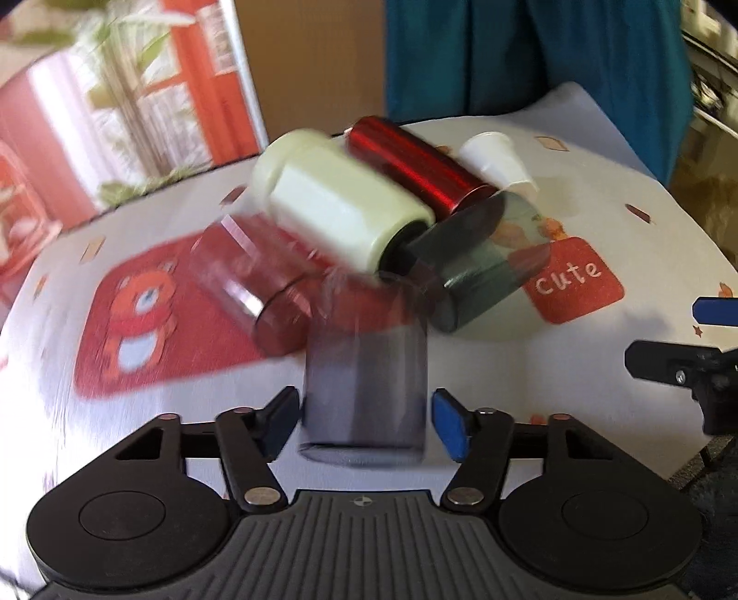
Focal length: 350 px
### Is the spot at <401, 377> or is the spot at <223, 186> the farther one from the camera? Answer in a sentence.
Looking at the spot at <401, 377> and the spot at <223, 186>, the one further back is the spot at <223, 186>.

### I need to know if the spot at <645, 370> is closer than 9 cm to the camera.
no

### How far is the spot at <482, 303> from me, looking through this camera, in cm? Answer in a sentence.
From the viewpoint of this photo, the spot at <482, 303> is 20.6 cm away.

### Which of the spot at <415, 147> and the spot at <391, 201> is at the greater distance from the camera? Answer in a sentence.
Of the spot at <415, 147> and the spot at <391, 201>, the more distant from the viewpoint is the spot at <415, 147>.

### From this vantage point, how far off is the spot at <208, 235>, in cm? Answer in a sentence.
Seen from the camera, the spot at <208, 235> lies at a depth of 22.3 cm.

### How far apart, point to point, are the spot at <208, 235> and the spot at <645, 370>, in cm? Answer in a sentence.
distance from the spot at <208, 235> to the spot at <645, 370> is roughly 27.4 cm

### Checking: how far is the spot at <415, 147> from the spot at <223, 186>, in cm? Answer in a sentence.
The spot at <415, 147> and the spot at <223, 186> sit about 24.4 cm from each other.

